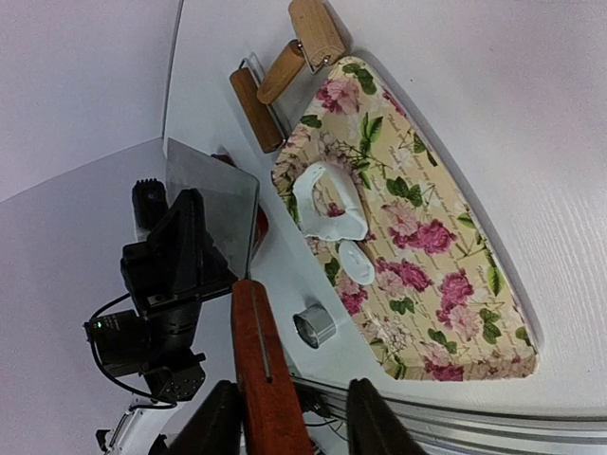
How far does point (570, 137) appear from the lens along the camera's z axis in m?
0.134

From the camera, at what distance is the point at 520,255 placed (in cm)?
18.9

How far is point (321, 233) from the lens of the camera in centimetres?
34.0

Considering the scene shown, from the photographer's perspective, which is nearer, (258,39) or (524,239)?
(524,239)

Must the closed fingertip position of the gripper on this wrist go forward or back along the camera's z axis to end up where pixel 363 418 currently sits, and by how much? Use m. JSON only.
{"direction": "back", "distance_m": 0.028}

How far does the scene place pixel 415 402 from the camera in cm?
35.8

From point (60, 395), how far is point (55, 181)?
58.2 centimetres

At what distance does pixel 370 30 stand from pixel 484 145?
12.1 cm

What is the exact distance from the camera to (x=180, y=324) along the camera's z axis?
0.981 feet

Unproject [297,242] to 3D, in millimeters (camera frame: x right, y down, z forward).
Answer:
(1, 18, 442)

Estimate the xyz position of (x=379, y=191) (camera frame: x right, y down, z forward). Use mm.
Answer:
(72, -33, 276)

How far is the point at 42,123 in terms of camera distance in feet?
1.769

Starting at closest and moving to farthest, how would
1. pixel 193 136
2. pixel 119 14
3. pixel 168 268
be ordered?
pixel 168 268, pixel 119 14, pixel 193 136

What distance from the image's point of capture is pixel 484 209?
7.97 inches

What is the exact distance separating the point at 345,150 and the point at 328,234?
92 millimetres

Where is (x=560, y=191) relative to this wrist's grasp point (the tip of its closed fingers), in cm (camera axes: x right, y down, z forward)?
(15.6, -7.4, 5.7)

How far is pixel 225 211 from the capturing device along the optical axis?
221 millimetres

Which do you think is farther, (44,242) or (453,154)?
(44,242)

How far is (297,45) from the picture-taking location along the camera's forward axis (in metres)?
0.255

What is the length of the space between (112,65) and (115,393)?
0.761m

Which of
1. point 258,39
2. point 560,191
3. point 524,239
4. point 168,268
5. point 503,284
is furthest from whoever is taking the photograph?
point 258,39

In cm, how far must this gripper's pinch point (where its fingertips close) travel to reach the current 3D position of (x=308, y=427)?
84.0

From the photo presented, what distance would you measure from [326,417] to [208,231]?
1.785 ft

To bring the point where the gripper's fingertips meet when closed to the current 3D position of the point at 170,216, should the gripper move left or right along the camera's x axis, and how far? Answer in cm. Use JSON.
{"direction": "left", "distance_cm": 10.6}

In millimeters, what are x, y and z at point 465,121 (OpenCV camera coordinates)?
(111, -71, 188)

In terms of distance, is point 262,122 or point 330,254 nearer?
point 262,122

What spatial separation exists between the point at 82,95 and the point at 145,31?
19.6 cm
